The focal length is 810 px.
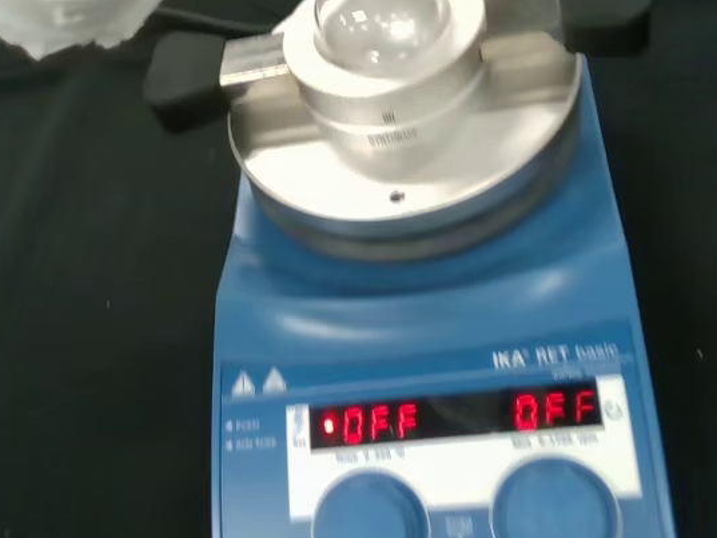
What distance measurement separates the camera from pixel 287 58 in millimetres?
315

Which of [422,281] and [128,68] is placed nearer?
[422,281]

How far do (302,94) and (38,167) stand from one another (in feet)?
0.818

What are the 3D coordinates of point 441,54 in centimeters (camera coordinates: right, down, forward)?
(3.0, -7.7, 29.1)

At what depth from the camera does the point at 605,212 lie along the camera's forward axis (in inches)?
12.09

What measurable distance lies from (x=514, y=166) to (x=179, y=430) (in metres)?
0.191

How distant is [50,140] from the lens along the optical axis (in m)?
0.510

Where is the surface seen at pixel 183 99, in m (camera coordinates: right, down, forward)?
(-0.069, -0.067, 0.323)

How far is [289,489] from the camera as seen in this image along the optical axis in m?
0.298

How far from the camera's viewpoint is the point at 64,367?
0.406 meters

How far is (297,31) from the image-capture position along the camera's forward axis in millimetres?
321

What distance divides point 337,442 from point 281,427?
0.022 m

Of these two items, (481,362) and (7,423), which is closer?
(481,362)

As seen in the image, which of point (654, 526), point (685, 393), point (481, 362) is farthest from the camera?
point (685, 393)

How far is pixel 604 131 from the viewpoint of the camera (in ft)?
1.332

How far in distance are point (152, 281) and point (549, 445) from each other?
23.0 centimetres

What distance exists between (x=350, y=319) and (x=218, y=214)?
6.07 inches

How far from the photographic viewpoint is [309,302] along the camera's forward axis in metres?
0.320

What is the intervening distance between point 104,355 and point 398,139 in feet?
0.632

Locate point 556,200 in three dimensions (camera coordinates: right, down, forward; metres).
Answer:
(0.077, -0.026, 0.315)

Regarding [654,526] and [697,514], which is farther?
[697,514]

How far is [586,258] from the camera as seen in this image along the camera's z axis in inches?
11.76

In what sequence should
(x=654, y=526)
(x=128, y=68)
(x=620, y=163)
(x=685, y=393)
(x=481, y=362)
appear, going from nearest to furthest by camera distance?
1. (x=654, y=526)
2. (x=481, y=362)
3. (x=685, y=393)
4. (x=620, y=163)
5. (x=128, y=68)
